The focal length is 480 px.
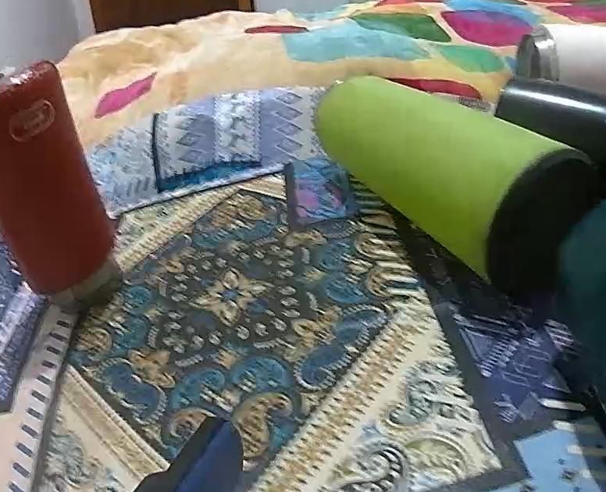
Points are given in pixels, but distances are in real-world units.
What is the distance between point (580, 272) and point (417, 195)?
0.287 ft

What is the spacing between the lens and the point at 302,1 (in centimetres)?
191.2

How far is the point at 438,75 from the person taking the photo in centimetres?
53.3

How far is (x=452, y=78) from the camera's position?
1.750ft

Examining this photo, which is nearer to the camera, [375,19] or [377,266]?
[377,266]

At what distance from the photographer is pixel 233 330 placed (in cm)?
20.5

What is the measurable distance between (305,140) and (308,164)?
0.18 meters

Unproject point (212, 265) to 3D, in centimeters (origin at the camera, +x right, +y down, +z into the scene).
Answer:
(-4.8, 1.0, 24.9)

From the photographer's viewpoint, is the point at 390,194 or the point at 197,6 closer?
the point at 390,194

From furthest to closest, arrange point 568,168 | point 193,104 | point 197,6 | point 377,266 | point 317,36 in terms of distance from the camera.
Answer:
1. point 197,6
2. point 317,36
3. point 193,104
4. point 377,266
5. point 568,168

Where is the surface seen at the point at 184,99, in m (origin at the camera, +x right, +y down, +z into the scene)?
(-0.138, -0.161, 0.508)

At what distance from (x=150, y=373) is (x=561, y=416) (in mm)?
162

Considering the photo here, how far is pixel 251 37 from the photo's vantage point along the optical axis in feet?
1.96

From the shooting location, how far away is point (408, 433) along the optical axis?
0.14m

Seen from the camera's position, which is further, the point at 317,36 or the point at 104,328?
the point at 317,36

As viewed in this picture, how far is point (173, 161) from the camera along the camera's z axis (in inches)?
19.14

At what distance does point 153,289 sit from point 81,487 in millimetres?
112

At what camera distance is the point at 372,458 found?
5.52 inches

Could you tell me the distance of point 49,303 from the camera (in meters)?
0.26

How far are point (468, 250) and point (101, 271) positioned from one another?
0.602 feet

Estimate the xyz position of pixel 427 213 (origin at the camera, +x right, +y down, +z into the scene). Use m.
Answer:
(0.051, -0.014, 0.194)

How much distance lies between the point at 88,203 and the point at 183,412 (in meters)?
0.12

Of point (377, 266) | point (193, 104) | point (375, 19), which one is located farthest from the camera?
point (375, 19)
